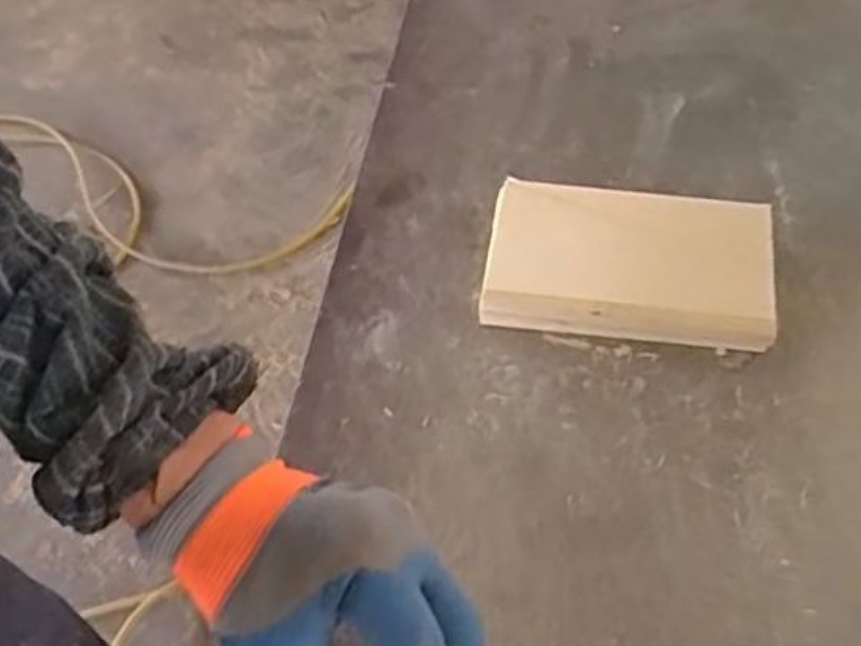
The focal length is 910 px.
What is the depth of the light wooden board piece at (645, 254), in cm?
62.9
